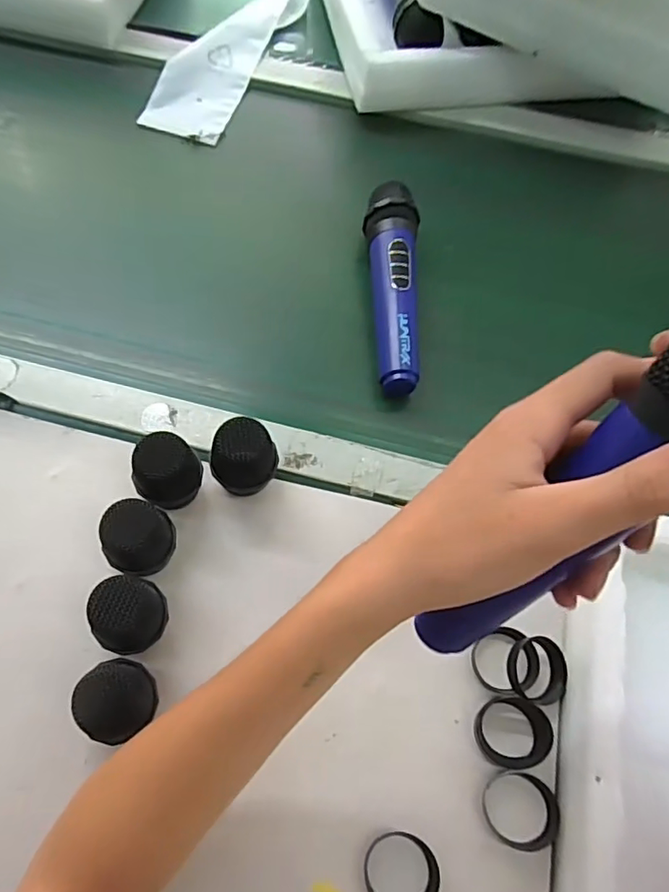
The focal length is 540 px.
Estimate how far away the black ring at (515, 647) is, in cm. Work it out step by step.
Endpoints: (470, 662), (539, 662)
Real size ≈ 4.7 cm
Size in the image = 539 − 470 = 69 px
Distance from the camera = focal length × real size ÷ size in the image = 540 × 4.7 ÷ 69 = 36.8 cm
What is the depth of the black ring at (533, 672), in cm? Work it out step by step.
Endpoints: (539, 636), (539, 705)
Real size ≈ 4.6 cm
Size in the image = 705 − 636 = 69 px
Distance from the camera = focal length × real size ÷ size in the image = 540 × 4.6 ÷ 69 = 36.0 cm
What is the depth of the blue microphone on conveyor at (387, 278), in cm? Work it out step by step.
Endpoints: (390, 181), (393, 400)
Real size ≈ 19.0 cm
Size in the image = √((393 − 390)² + (400 − 181)²) = 219 px
Distance from the camera = focal length × real size ÷ size in the image = 540 × 19.0 ÷ 219 = 46.8 cm
